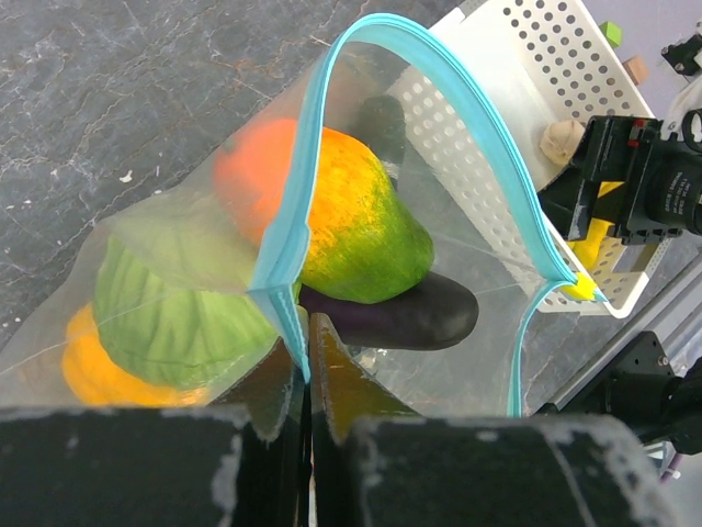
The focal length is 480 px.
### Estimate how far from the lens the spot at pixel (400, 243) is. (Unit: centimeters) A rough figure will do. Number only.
20

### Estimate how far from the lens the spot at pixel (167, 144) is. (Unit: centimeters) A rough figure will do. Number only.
35

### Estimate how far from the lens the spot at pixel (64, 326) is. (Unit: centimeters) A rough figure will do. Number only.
29

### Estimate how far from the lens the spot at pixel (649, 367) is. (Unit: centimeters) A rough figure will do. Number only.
55

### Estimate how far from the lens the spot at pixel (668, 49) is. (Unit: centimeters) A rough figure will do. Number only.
37

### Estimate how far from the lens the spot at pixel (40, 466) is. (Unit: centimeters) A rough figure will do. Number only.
3

